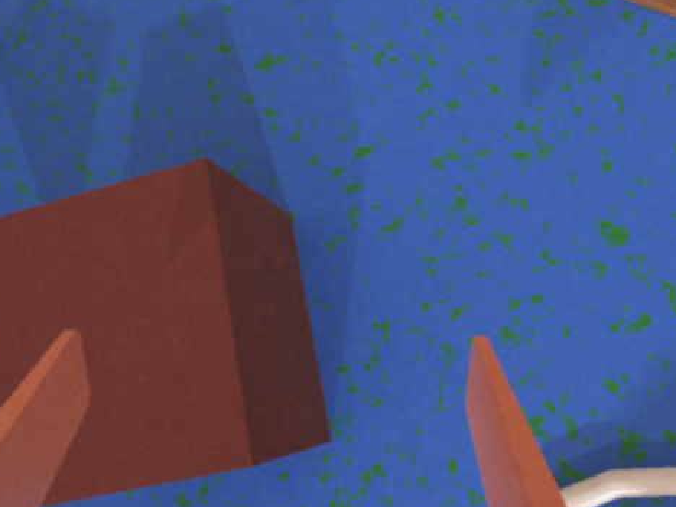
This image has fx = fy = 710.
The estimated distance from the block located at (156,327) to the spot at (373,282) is 7.1 cm.
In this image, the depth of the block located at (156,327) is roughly 15.5 cm.
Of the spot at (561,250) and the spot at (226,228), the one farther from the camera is the spot at (561,250).
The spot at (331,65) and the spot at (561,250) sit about 9.0 cm from each other.
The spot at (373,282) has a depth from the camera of 20.5 cm.
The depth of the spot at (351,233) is 20.9 cm.
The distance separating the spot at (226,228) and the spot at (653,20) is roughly 13.4 cm.
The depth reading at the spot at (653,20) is 19.6 cm.
